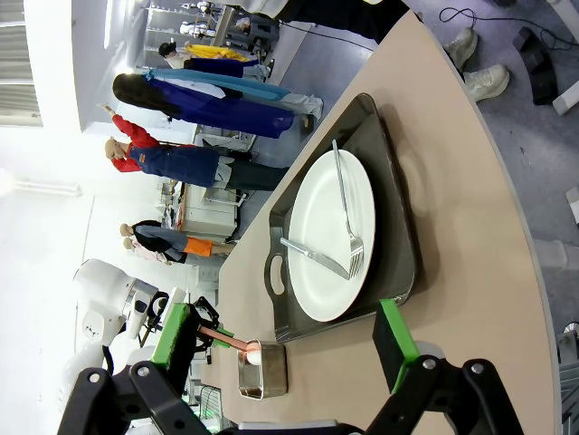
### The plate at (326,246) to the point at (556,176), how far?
Approximately 0.89 m.

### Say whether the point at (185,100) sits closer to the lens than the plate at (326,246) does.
No

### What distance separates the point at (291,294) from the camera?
Close to 0.63 m.

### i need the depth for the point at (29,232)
That's 3.60 m.

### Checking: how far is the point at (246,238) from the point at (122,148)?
Roughly 1.92 m in a straight line.

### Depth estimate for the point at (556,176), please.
The camera is 0.81 m from the point at (556,176).

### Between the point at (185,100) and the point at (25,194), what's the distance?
I get 3.70 m.

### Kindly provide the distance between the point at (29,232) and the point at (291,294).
I get 4.75 m.

